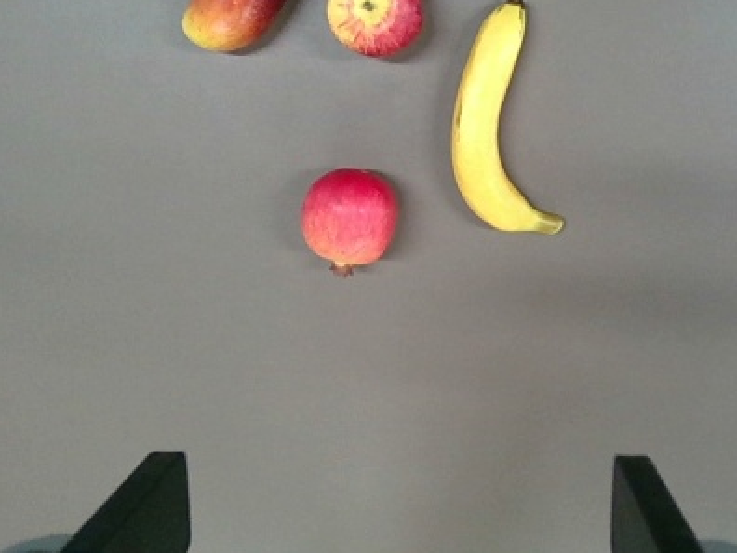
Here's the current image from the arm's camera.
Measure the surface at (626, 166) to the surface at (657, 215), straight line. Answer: 5.1 cm
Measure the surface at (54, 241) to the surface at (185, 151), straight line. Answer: 14.8 cm
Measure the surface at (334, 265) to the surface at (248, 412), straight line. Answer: 18.8 cm
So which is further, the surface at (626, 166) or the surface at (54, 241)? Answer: The surface at (54, 241)
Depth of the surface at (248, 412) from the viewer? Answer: 69.7 cm
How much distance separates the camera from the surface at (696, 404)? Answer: 63.5 cm
